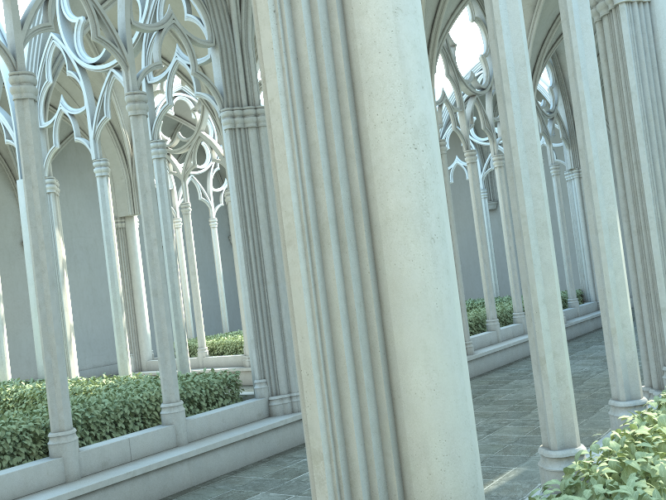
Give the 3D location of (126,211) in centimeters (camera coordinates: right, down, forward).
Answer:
(-487, -91, 1737)

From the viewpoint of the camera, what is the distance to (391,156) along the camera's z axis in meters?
2.33

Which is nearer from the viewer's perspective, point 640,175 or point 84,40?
point 640,175

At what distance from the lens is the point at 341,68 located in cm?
238

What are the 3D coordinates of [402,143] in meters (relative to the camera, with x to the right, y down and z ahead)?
(0.22, -0.34, 2.33)

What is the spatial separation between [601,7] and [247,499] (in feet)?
17.4

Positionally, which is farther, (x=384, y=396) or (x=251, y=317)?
(x=251, y=317)

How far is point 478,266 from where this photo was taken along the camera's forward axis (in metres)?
26.0

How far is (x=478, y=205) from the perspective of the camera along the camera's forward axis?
1405 centimetres

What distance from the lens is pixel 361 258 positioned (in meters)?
2.36

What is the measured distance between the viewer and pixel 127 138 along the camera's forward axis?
680 inches

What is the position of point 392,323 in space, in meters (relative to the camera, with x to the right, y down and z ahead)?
(0.19, 0.23, 2.33)

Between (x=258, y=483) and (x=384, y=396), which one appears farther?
(x=258, y=483)

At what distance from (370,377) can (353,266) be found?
14.2 inches

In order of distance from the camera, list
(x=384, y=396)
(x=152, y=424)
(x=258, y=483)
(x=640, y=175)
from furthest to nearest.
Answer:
(x=152, y=424) → (x=258, y=483) → (x=640, y=175) → (x=384, y=396)

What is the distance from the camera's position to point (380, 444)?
2328mm

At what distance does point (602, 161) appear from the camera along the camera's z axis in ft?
16.1

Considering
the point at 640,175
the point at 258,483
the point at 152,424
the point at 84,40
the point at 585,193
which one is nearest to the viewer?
the point at 585,193

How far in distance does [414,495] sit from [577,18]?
3780mm

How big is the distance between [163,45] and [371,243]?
45.4 ft

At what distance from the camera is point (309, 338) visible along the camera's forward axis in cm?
228

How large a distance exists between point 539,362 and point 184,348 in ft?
22.5

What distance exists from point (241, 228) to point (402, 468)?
21.8 ft
